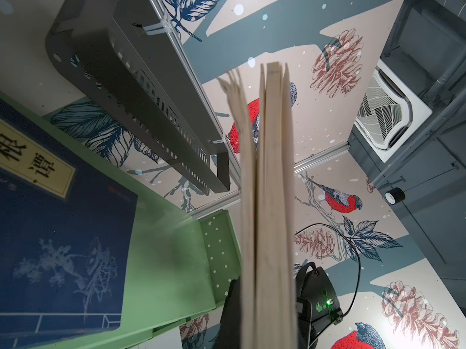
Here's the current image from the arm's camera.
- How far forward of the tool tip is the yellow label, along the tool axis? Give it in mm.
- 68 mm
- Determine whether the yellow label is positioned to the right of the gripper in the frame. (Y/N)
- N
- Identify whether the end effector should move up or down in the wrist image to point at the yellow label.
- up
